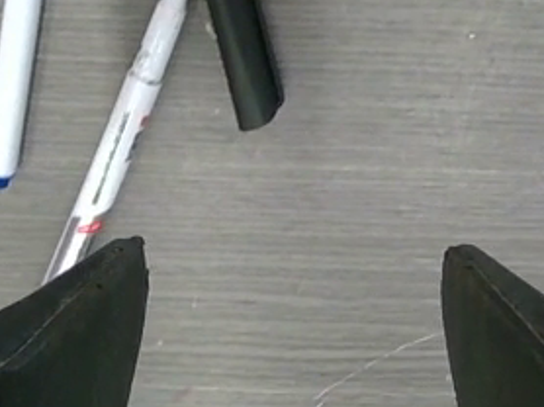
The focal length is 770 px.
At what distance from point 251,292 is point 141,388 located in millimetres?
54

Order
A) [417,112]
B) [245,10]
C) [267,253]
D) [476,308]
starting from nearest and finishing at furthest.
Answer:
[476,308] < [245,10] < [417,112] < [267,253]

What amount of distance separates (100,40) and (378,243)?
10.4 cm

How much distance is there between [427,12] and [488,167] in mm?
52

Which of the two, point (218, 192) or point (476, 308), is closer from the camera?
point (476, 308)

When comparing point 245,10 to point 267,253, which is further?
point 267,253

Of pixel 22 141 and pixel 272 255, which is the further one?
pixel 272 255

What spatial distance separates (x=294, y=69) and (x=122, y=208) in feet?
0.22

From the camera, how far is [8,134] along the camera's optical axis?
216 millimetres

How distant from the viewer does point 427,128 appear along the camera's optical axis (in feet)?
0.73

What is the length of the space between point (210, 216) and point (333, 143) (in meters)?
0.04

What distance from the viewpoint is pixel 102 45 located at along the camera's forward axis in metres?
0.21

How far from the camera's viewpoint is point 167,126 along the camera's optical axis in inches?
8.78

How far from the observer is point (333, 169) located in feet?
0.75

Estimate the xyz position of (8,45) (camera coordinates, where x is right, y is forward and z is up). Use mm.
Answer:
(-70, 204, 42)

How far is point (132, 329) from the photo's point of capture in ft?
0.46

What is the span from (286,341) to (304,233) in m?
0.04

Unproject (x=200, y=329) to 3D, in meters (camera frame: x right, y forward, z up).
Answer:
(-0.023, 0.257, -0.041)

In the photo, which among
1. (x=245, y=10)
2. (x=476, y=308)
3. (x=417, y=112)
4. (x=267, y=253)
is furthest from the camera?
(x=267, y=253)

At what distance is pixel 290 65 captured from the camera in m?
0.21

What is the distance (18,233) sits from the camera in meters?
0.24

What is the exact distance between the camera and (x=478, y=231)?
9.45 inches

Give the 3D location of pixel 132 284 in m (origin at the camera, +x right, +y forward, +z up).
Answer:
(-0.025, 0.139, -0.014)
